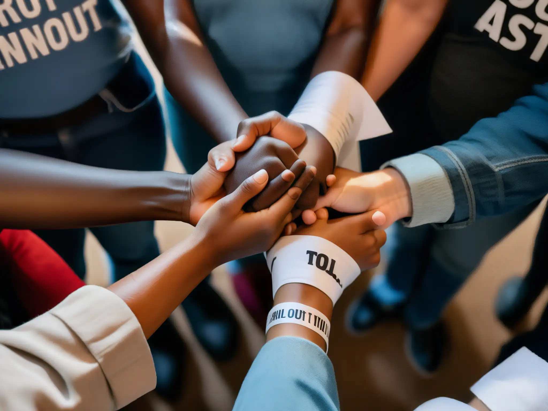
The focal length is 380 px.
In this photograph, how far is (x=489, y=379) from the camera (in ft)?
1.91

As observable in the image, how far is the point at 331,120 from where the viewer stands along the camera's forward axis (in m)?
0.70

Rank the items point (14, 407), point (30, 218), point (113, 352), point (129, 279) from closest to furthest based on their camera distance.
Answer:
point (14, 407), point (113, 352), point (129, 279), point (30, 218)

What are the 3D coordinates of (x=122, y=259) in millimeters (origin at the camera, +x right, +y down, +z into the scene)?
(-392, 139, 980)

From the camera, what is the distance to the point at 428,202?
640mm

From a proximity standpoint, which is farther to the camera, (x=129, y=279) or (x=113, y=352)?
(x=129, y=279)

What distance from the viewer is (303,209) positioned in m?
0.67

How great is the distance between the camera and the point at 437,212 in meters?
0.65

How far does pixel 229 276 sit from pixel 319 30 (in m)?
0.74

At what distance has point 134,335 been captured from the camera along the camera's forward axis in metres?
0.45

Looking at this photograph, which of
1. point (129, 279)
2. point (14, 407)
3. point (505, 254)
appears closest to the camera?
point (14, 407)

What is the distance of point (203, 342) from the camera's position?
1035 millimetres

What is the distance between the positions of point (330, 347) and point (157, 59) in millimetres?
830

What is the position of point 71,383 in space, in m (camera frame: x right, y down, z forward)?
(-0.21, 0.18, 0.39)

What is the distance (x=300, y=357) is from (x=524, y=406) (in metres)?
0.33

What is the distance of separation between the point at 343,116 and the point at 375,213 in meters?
0.20

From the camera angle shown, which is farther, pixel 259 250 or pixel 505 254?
pixel 505 254

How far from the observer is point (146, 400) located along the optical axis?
0.94 meters

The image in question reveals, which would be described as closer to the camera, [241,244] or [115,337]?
[115,337]

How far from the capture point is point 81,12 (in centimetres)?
63

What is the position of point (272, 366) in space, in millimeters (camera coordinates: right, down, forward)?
(-2, 204, 477)

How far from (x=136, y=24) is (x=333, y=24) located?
387 millimetres

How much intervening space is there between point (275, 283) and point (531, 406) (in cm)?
40
